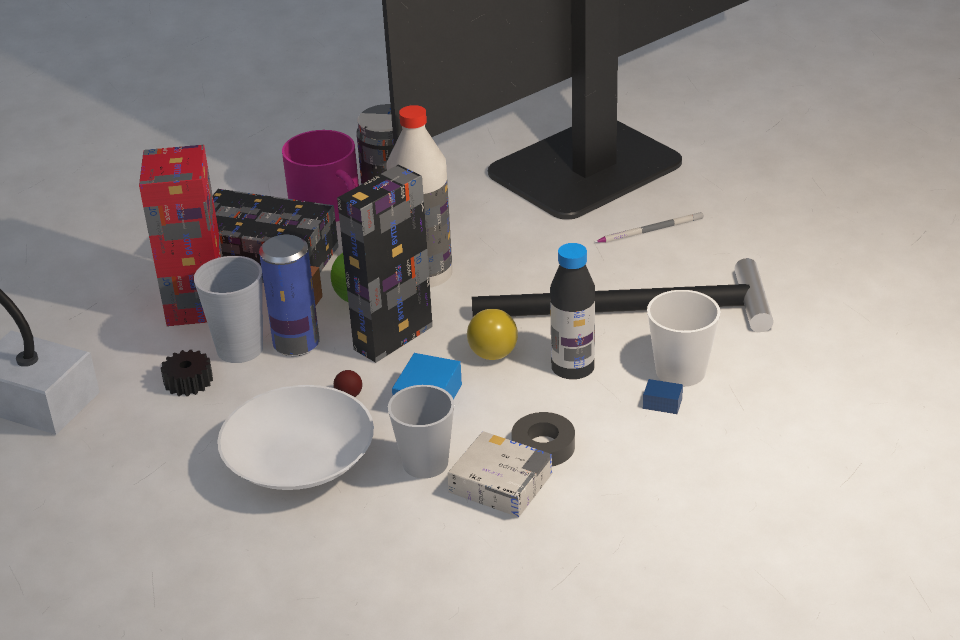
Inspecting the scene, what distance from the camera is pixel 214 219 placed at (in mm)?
1790

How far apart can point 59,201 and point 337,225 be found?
1.247 feet

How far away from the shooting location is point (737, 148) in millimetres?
2079

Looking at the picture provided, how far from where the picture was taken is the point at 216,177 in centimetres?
207.1

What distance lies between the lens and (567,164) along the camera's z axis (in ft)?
6.70

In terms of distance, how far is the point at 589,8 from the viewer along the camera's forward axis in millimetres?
1877

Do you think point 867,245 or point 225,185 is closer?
point 867,245

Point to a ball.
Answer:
(348, 382)

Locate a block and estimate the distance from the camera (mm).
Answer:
[662, 396], 1634 mm

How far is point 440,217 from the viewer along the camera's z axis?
70.81 inches

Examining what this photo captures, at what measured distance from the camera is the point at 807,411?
163.5 cm

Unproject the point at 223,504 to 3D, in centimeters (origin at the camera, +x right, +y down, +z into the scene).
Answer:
(-25.7, 18.5, 155.4)

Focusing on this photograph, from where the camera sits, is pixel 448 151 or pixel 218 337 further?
pixel 448 151

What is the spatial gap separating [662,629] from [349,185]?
755 mm

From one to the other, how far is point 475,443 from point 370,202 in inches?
10.83

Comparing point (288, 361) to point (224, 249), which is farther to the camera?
point (224, 249)

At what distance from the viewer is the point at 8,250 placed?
6.386ft

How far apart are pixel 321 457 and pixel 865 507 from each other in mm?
547

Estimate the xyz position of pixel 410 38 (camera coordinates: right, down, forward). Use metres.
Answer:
(-0.078, -0.317, 1.751)
